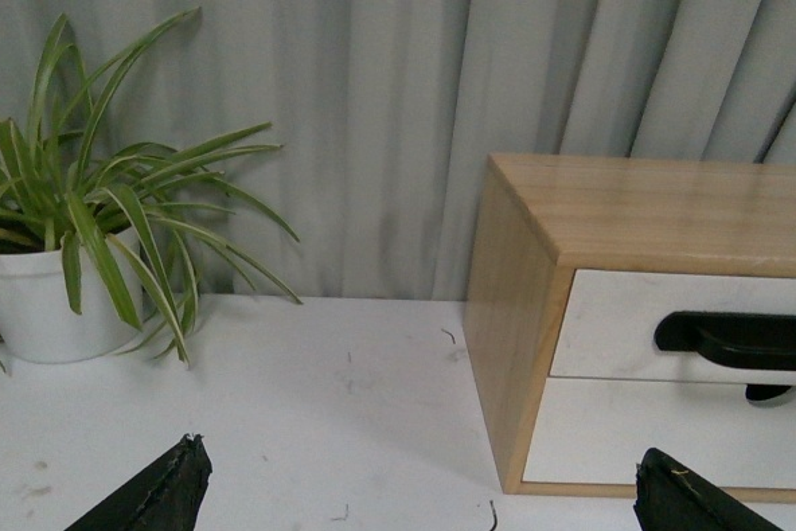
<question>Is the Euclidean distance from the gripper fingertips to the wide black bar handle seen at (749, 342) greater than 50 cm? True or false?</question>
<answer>False</answer>
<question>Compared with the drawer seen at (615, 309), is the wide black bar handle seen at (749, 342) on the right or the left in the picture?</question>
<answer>Right</answer>
